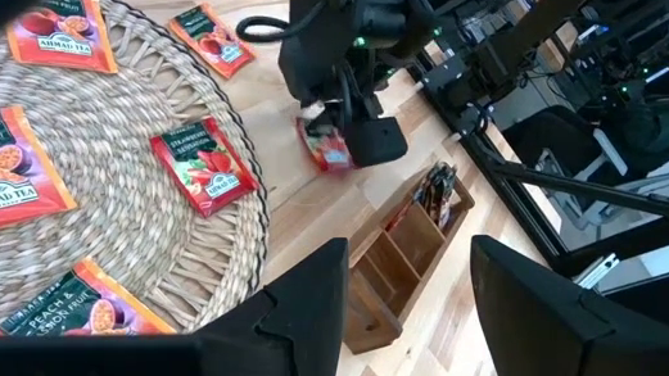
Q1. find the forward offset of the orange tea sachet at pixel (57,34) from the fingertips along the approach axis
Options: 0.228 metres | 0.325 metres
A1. 0.228 metres

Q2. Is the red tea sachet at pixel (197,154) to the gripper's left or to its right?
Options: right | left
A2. left

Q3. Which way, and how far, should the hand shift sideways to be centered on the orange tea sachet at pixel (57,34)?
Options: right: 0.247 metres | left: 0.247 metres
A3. left: 0.247 metres

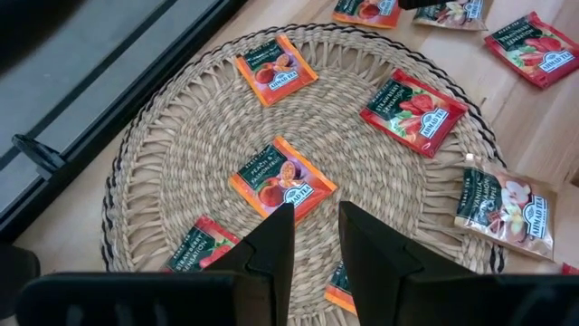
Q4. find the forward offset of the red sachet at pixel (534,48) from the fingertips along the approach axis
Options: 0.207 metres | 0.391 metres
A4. 0.207 metres

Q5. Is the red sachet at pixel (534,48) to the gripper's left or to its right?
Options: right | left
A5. right

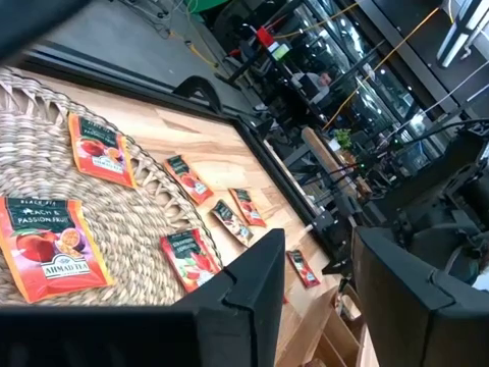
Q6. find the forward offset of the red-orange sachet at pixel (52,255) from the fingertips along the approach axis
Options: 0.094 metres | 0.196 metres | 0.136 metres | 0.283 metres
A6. 0.094 metres

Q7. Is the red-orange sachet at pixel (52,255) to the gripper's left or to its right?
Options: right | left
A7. left

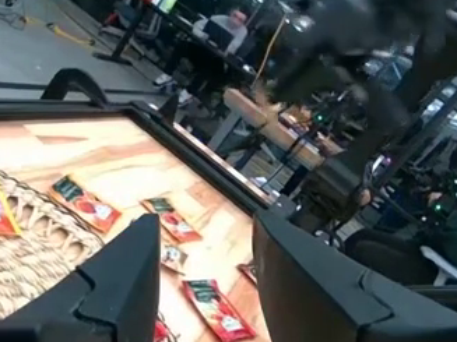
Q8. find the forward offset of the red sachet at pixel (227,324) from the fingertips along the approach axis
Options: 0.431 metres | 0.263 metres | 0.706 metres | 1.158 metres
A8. 0.263 metres

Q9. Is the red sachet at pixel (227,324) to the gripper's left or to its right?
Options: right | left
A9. right

